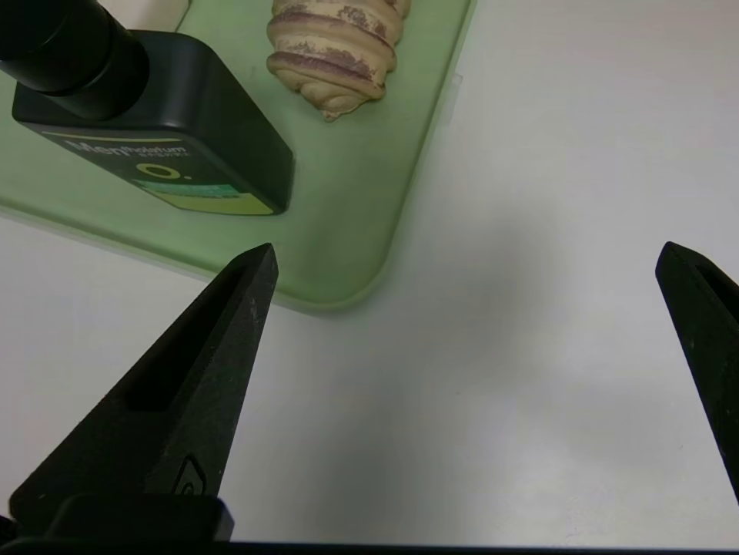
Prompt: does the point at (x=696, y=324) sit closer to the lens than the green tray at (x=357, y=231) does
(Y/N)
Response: Y

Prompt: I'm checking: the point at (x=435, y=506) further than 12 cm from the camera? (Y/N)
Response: Y

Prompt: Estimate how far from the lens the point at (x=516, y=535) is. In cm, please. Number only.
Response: 22.0

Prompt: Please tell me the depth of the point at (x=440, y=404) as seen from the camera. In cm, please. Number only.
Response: 23.6

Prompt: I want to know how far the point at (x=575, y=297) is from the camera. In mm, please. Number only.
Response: 233

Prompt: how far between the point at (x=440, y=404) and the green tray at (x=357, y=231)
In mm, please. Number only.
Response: 94

